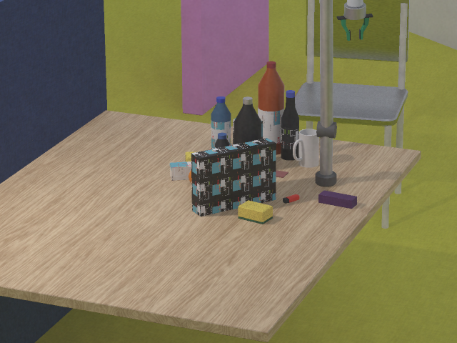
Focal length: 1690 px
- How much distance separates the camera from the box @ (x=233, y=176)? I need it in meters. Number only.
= 5.17
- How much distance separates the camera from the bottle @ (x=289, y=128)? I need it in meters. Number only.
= 5.57
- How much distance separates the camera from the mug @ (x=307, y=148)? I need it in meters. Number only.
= 5.52
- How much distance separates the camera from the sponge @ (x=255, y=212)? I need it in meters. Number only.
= 5.10
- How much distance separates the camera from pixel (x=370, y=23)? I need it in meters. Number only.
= 6.85
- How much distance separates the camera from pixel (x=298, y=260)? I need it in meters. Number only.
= 4.85
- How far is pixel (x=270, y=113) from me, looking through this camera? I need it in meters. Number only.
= 5.60
